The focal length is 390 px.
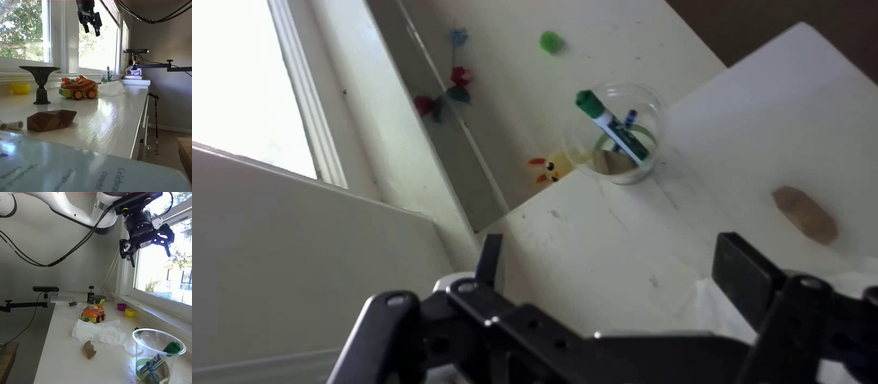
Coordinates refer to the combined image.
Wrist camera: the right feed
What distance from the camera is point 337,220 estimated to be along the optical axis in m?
0.292

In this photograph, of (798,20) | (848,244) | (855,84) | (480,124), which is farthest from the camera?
(798,20)

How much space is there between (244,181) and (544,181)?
1.654 ft

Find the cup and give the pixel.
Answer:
[649,103]

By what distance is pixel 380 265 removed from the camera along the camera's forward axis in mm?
303

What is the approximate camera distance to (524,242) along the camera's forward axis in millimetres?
466

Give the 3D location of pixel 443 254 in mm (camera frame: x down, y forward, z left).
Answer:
(63, 406, 97)

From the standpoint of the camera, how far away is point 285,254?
23.0cm

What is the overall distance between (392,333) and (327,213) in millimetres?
227

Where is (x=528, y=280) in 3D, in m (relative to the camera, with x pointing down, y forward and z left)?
(0.100, 0.453, 0.010)

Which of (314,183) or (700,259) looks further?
(700,259)

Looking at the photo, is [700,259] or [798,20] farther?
[798,20]

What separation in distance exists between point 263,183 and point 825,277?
1.483 ft

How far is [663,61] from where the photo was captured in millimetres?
687

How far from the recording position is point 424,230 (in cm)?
39.9

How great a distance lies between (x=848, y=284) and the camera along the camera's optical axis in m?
0.345

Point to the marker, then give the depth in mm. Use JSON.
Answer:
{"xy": [616, 131], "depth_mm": 379}

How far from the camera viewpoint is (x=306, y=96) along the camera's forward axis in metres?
0.478

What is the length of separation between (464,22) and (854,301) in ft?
2.934
